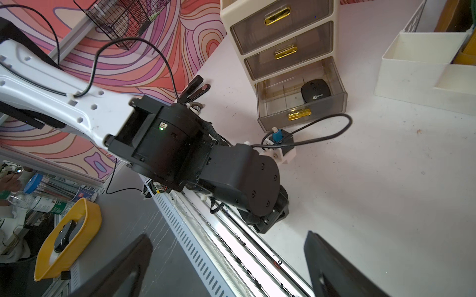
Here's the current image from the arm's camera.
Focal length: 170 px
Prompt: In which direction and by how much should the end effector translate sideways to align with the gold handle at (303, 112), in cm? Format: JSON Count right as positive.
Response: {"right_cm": 16.8}

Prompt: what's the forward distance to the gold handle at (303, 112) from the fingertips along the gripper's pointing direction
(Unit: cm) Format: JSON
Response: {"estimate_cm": 32.2}

